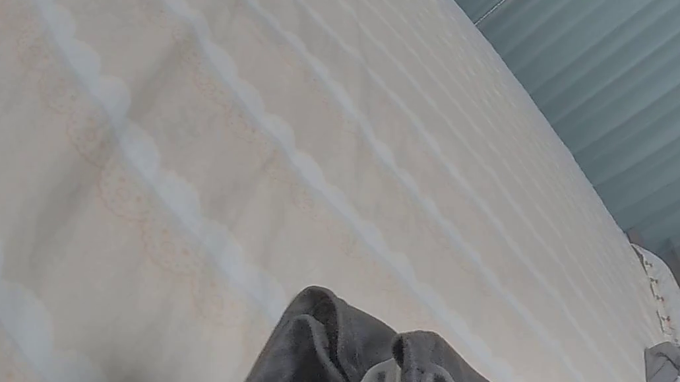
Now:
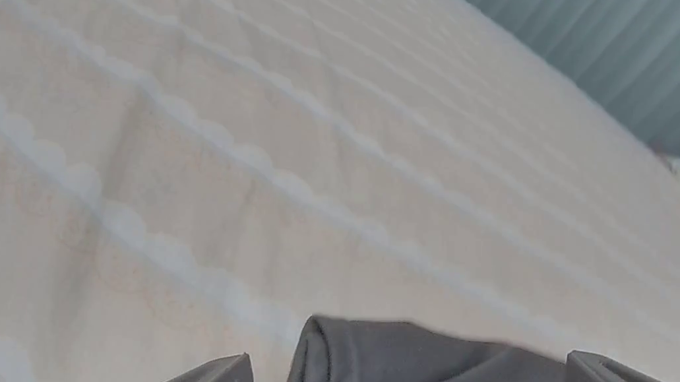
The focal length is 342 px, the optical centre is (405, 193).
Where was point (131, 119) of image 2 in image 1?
[173, 53]
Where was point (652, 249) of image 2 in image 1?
[609, 328]
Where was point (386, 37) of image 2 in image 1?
[419, 60]
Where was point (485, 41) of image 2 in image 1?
[504, 92]
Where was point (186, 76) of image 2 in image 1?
[234, 32]
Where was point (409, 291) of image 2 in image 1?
[391, 301]
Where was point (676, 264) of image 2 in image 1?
[627, 349]
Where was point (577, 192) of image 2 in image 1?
[555, 256]
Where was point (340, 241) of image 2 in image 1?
[339, 234]
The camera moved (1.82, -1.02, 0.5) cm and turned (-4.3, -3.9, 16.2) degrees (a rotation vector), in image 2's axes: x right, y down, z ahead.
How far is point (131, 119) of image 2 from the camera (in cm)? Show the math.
Same point in image 1: (173, 53)
Lens distortion: too large to triangulate
Estimated depth ≈ 15.6 cm
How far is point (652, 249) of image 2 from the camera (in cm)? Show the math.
Same point in image 1: (609, 328)
Lens distortion: too large to triangulate
Estimated depth ≈ 47.1 cm
